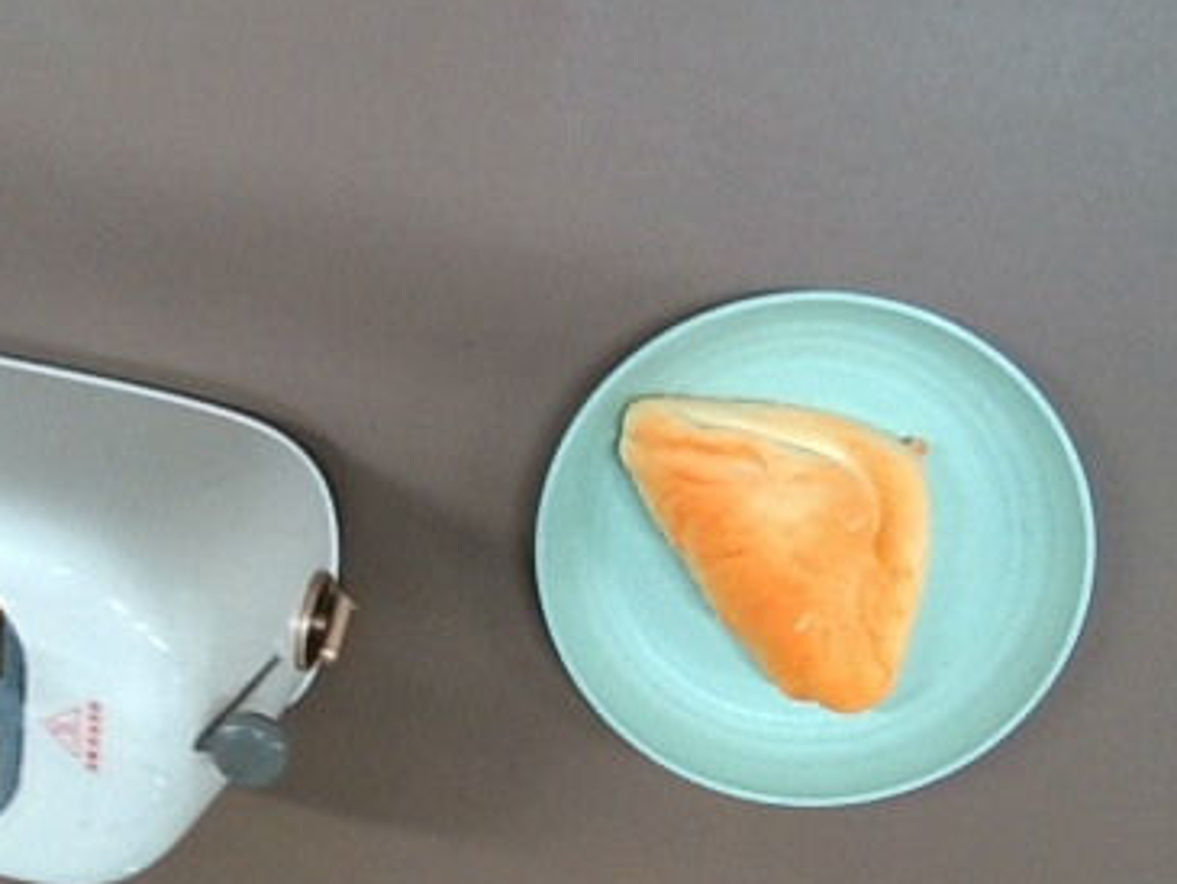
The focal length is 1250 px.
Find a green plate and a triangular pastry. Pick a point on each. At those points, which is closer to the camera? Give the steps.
Green plate: at (656, 666), depth ≈ 49.6 cm
Triangular pastry: at (791, 508), depth ≈ 43.2 cm
Depths: 43.2 < 49.6
Closer: triangular pastry
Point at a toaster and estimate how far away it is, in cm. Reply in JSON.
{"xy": [146, 537], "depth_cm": 38.0}
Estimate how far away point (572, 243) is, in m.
0.464
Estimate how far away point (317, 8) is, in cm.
45.8
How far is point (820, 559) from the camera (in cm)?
43.5
